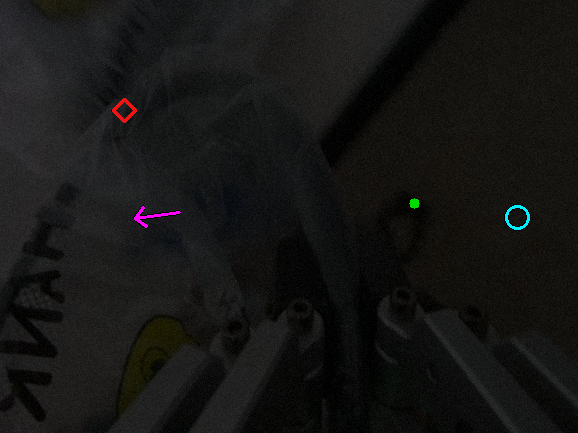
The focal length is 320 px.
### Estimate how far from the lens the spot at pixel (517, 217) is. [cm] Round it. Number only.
31

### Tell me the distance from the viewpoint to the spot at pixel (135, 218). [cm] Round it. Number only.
18

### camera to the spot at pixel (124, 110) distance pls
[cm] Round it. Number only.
17

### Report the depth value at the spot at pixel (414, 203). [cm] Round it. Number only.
39

